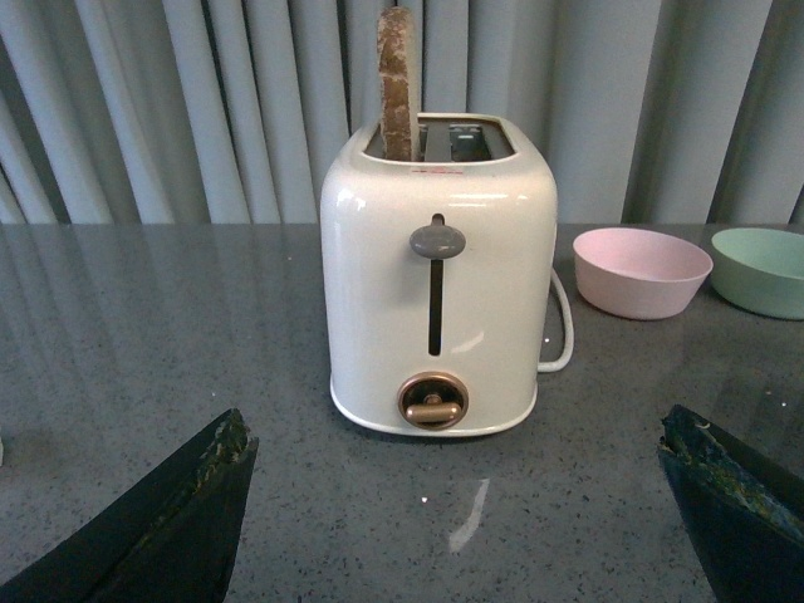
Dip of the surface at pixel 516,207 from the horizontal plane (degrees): 62°
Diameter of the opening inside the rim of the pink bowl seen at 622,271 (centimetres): 11.0 cm
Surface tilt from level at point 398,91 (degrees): 88°
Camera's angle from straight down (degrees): 61°
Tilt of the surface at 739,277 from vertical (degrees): 13°
